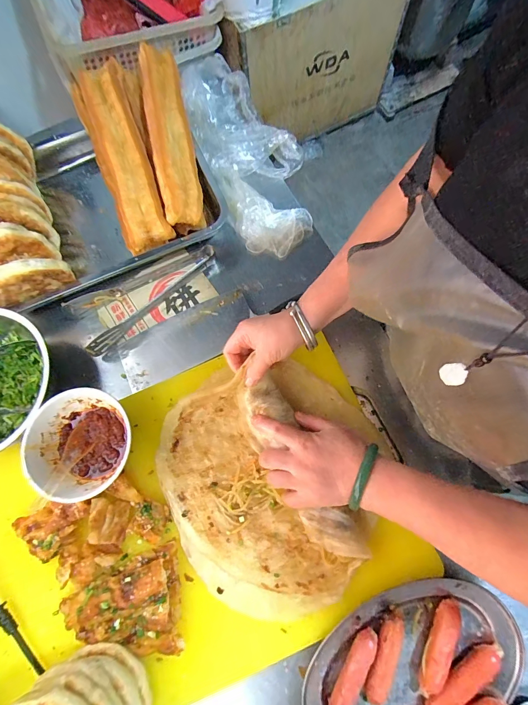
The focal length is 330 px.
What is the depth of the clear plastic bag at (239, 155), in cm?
55.4
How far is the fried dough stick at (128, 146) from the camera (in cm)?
50.3
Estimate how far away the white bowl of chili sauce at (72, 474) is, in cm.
41.6
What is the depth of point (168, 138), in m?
0.481
